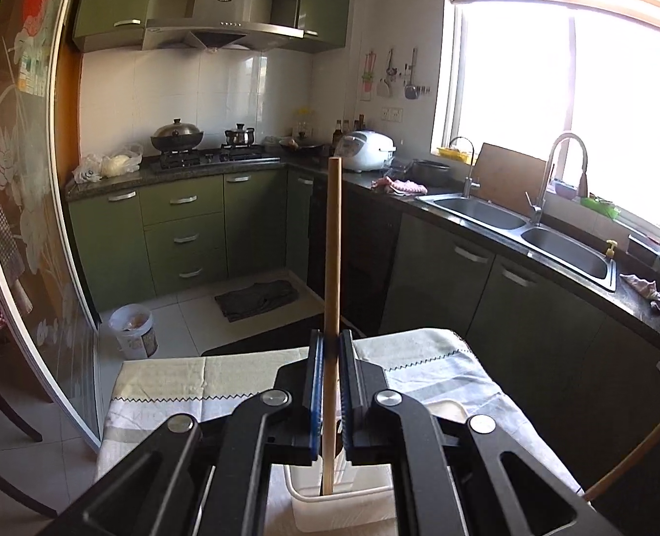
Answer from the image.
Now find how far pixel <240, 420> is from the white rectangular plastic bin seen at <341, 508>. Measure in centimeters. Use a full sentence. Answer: The actual distance between the white rectangular plastic bin seen at <341, 508> and pixel <240, 420> is close to 17.0 cm.
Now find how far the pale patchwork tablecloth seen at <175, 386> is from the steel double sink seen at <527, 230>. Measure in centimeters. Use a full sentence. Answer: The actual distance between the steel double sink seen at <527, 230> and the pale patchwork tablecloth seen at <175, 386> is close to 115.4 cm.
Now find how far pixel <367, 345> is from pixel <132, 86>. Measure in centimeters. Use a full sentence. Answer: The actual distance between pixel <132, 86> and pixel <367, 345> is close to 199.6 cm.
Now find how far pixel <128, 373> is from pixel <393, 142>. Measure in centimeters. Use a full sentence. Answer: The actual distance between pixel <393, 142> and pixel <128, 373> is close to 175.7 cm.
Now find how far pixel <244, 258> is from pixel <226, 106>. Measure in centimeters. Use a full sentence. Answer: The actual distance between pixel <226, 106> and pixel <244, 258> is close to 106.9 cm.
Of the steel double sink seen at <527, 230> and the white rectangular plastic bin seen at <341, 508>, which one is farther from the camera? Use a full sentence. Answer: Of the white rectangular plastic bin seen at <341, 508> and the steel double sink seen at <527, 230>, the camera is farther from the steel double sink.
